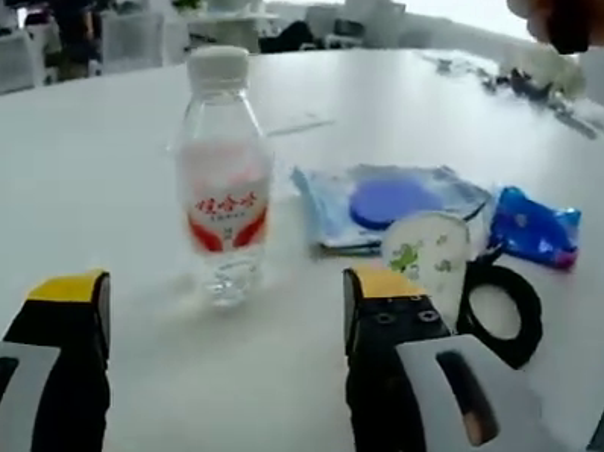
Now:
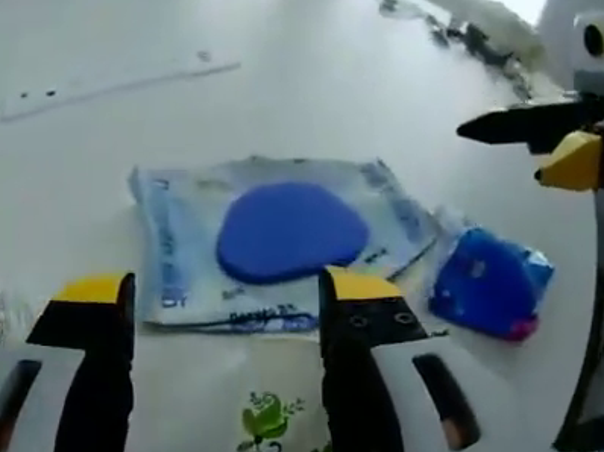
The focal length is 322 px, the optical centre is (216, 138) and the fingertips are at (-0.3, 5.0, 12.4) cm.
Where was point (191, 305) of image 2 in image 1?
[343, 239]
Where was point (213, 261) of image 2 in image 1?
[350, 218]
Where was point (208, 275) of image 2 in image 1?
[349, 225]
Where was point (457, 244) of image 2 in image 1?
[498, 201]
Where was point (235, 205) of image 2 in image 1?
[356, 192]
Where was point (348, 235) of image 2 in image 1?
[429, 204]
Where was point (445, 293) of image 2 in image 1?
[499, 236]
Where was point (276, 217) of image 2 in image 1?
[383, 195]
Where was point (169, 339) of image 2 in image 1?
[329, 262]
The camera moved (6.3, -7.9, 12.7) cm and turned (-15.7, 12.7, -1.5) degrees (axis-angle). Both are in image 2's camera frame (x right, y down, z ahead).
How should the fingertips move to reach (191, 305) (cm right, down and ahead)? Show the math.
Same point in image 1: (343, 239)
Lens distortion: large, but it mostly cancels out here
Corrected for the turn = (343, 239) rotated by (15.7, -12.7, 1.5) degrees = (261, 146)
Disparity in y = 146 - 305 = -159 px
Pixels from centre = 146 - 138 = 8 px
Depth = (focal length * move down - pixels from centre * move ahead) / disparity = (322 * (-7.9) - 8 * 12.7) / (-159) = (-2543.8 - 101.6) / (-159) = -2645.4 / (-159) = 16.6 cm
Right of the camera ≈ -1.4 cm
Down from the camera ≈ 9.6 cm
From the fingertips = (right, down, depth) - fingertips = (-1.4, 9.6, 16.6) - (-0.3, 5.0, 12.4) = (-1.1, 4.6, 4.2) cm
Between the fingers? no
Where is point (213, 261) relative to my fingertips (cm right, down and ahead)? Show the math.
Same point in image 1: (350, 218)
Lens distortion: large, but it mostly cancels out here
Corrected for the turn = (350, 218) rotated by (15.7, -12.7, 1.5) degrees = (268, 128)
Disparity in y = 128 - 261 = -133 px
Pixels from centre = 128 - 138 = -10 px
Depth = (focal length * move down - pixels from centre * move ahead) / disparity = (322 * (-7.9) - (-10) * 12.7) / (-133) = (-2543.8 - (-127)) / (-133) = -2416.8 / (-133) = 18.2 cm
Right of the camera ≈ -0.2 cm
Down from the camera ≈ 7.3 cm
From the fingertips = (right, down, depth) - fingertips = (-0.2, 7.3, 18.2) - (-0.3, 5.0, 12.4) = (0.1, 2.3, 5.8) cm
Between the fingers? no
